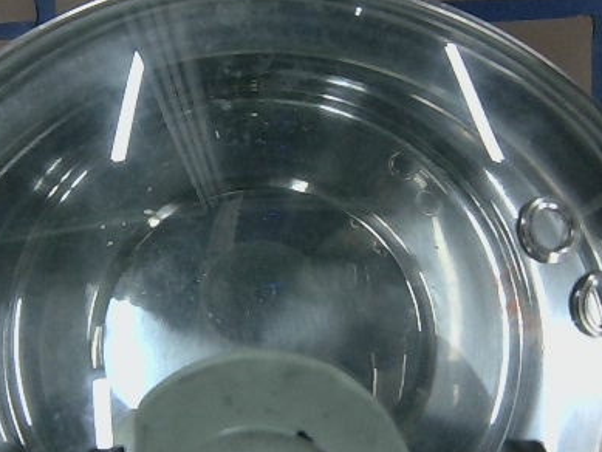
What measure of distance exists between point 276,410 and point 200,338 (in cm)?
13.3

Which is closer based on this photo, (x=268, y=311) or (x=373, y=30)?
(x=373, y=30)

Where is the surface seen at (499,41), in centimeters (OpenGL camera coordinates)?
(5.0, 4.7, -18.4)

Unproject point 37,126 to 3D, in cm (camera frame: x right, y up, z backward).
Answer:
(-7.1, 2.7, -19.0)

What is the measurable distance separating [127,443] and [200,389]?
0.020m

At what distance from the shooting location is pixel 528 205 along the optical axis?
211mm

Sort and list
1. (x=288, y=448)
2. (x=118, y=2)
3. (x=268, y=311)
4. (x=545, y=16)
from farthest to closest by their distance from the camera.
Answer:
(x=545, y=16)
(x=268, y=311)
(x=118, y=2)
(x=288, y=448)

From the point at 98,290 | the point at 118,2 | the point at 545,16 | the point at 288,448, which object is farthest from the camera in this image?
the point at 545,16

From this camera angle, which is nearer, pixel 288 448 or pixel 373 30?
pixel 288 448

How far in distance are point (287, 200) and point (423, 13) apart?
0.327 ft

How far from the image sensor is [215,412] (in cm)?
14.8

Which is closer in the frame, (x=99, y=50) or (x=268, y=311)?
(x=99, y=50)

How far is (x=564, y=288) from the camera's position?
21.5 centimetres

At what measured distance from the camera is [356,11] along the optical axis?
18.3 centimetres

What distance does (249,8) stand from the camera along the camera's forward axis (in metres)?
0.182

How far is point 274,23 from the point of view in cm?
18.6

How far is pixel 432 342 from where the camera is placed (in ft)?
0.890

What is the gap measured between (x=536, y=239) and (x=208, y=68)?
0.351 ft

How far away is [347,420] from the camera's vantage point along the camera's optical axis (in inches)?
5.94

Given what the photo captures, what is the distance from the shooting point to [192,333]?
275 mm

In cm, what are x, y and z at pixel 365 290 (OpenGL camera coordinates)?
(2.4, -2.4, -27.4)

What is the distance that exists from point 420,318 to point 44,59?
16.4 centimetres

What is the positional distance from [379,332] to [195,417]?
140 mm
